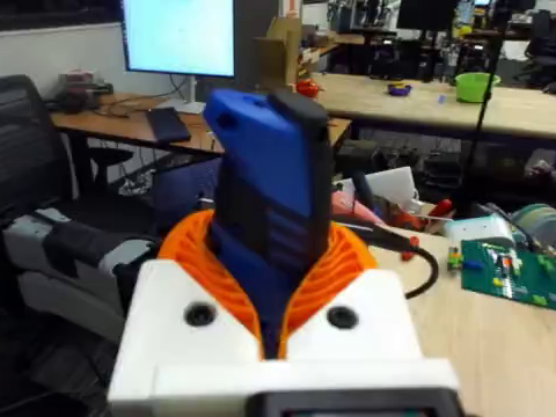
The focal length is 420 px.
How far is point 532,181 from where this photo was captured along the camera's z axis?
7.372 ft

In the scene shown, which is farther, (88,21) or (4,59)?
(88,21)

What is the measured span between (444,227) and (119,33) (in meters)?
2.56

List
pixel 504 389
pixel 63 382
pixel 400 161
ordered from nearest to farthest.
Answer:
pixel 504 389 → pixel 63 382 → pixel 400 161

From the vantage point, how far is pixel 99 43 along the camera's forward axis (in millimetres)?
2557

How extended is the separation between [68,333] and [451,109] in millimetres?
2091

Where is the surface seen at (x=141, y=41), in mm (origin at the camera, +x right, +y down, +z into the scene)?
(-643, -792, 1960)

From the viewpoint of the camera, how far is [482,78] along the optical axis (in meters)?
2.34

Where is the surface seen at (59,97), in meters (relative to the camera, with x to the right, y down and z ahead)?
(-1.060, -0.538, 1.998)

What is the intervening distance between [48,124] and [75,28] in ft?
3.06

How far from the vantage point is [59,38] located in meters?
2.29

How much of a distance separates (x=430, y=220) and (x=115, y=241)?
0.80 m

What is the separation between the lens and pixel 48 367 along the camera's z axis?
63.57 inches

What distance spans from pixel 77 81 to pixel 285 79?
1107 mm

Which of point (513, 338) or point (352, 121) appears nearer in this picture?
point (513, 338)

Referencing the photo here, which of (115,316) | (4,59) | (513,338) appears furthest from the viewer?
(4,59)

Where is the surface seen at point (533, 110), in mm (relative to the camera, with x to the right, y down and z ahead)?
(1277, -492, 2177)

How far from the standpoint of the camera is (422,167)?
2.82 m

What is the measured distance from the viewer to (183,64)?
6.343 feet

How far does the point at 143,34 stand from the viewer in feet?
6.38

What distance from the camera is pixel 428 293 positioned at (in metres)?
0.70

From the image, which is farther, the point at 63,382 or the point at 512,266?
the point at 63,382

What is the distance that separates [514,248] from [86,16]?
8.521 ft
